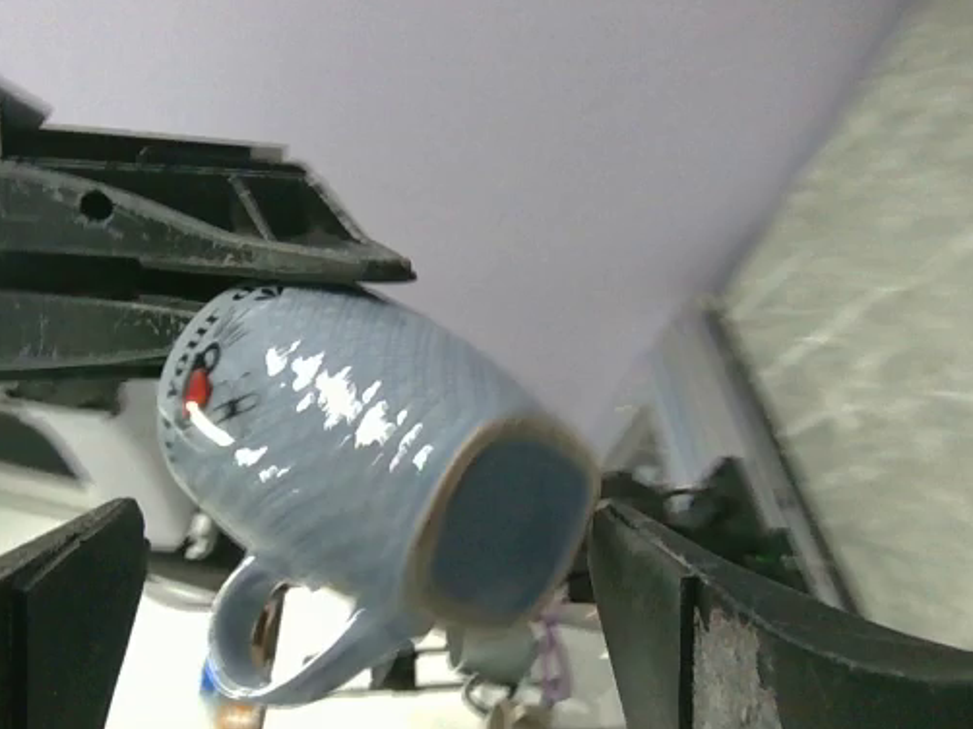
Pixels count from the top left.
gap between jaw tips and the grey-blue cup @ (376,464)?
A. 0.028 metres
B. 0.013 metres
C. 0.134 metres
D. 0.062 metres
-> A. 0.028 metres
